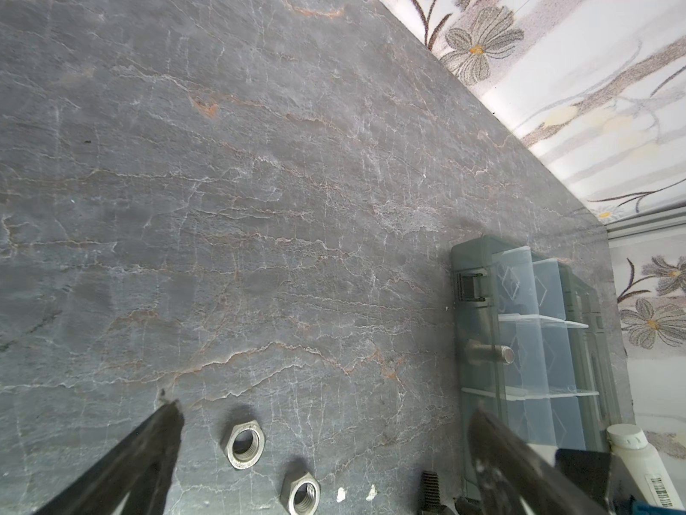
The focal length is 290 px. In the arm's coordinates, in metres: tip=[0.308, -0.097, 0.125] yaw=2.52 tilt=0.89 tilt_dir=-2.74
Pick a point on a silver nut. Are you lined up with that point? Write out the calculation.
Silver nut: at (301, 487)
Spot straight below the gripper: (228, 378)
Offset right in the image ≈ 0.053 m
Offset up in the image ≈ -0.068 m
Image right, in the arm's axes = (cos(yaw), sin(yaw)) = (cos(2.52), sin(2.52)) = (-0.813, 0.582)
Image up, in the arm's axes = (-sin(yaw), cos(yaw)) = (-0.582, -0.813)
Move = offset right * image right + offset up * image up = 0.053 * (-0.813, 0.582) + (-0.068) * (-0.582, -0.813) = (-0.004, 0.086) m
Goal = tip + move = (0.308, -0.097) + (-0.004, 0.086) = (0.304, -0.011) m
Length of the move = sqrt((-0.004)^2 + 0.086^2) = 0.086 m
Lined up (within 0.02 m)? 0.086 >= 0.02, so no
